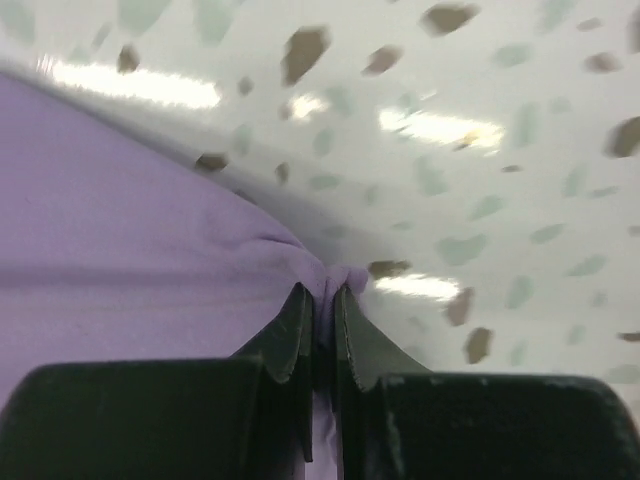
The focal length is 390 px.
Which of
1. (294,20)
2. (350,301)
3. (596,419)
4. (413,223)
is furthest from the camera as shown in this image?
(413,223)

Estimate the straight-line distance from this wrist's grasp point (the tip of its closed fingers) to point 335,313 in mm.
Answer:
37

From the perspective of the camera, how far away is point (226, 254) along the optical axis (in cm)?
16.3

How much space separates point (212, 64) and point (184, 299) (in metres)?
0.099

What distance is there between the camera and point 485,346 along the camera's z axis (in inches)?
7.45

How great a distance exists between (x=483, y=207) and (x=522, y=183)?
1.9 cm

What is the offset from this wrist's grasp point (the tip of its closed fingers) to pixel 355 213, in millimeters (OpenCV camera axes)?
(13, -32, 23)

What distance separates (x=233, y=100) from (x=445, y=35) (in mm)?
88

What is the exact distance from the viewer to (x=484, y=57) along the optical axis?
0.153 metres

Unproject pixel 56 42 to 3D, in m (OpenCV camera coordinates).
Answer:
(-0.109, -0.082, 0.156)

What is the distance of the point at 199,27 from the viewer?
0.501 feet

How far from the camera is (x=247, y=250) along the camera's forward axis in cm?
16.2

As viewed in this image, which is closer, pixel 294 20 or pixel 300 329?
pixel 300 329

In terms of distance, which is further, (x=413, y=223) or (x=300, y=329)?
(x=413, y=223)

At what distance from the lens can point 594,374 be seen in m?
0.192

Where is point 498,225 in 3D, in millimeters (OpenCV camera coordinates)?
(75, -9, 172)

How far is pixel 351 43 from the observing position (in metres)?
0.153

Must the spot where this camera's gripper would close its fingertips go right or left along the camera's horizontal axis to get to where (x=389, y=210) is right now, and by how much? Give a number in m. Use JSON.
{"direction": "right", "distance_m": 0.028}

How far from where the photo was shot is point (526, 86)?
6.11 inches

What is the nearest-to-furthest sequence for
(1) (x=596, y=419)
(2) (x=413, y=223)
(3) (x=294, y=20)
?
1. (1) (x=596, y=419)
2. (3) (x=294, y=20)
3. (2) (x=413, y=223)

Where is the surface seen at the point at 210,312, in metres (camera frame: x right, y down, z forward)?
(-0.052, 0.029, 0.174)

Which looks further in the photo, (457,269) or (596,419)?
(457,269)

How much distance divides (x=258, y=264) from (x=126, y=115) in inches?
3.29

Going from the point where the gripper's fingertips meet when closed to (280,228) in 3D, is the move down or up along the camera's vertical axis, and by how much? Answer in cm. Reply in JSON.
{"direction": "up", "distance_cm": 2.5}

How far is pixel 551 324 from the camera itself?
18.5 centimetres

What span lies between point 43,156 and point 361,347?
0.156 meters

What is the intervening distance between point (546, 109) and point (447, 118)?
40 millimetres
